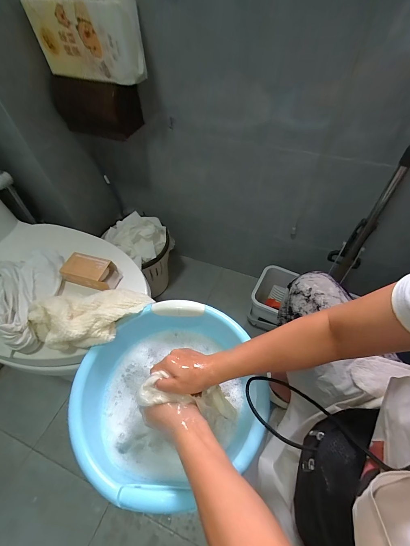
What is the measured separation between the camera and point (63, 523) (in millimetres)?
627

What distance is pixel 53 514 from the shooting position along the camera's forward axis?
0.640 metres

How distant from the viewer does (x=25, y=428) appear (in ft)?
2.532

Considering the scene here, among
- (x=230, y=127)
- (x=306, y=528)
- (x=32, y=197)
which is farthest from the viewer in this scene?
(x=230, y=127)

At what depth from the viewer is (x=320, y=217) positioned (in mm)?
808

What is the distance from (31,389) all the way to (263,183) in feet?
3.463

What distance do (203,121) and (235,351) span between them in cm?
95.5

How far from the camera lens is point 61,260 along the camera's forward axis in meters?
0.626

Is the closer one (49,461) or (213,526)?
(213,526)

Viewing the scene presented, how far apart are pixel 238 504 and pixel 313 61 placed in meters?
0.932

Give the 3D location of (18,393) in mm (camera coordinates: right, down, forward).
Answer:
(-643, 423, 826)

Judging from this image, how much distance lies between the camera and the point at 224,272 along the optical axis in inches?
44.39

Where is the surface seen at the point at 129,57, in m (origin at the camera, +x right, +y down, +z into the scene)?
(-0.164, -0.463, 0.590)

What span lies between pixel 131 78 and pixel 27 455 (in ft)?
3.591

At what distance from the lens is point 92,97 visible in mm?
711

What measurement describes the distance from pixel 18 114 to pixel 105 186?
30.5 centimetres

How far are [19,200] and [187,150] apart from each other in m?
0.559

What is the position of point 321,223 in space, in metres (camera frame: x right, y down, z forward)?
(0.375, -0.150, 0.814)

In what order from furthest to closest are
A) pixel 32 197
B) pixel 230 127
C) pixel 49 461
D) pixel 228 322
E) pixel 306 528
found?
pixel 230 127
pixel 32 197
pixel 49 461
pixel 228 322
pixel 306 528

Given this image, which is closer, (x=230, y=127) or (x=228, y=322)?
(x=228, y=322)

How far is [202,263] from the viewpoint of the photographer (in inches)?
46.77

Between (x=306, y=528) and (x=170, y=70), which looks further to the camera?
(x=170, y=70)

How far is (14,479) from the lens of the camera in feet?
2.288
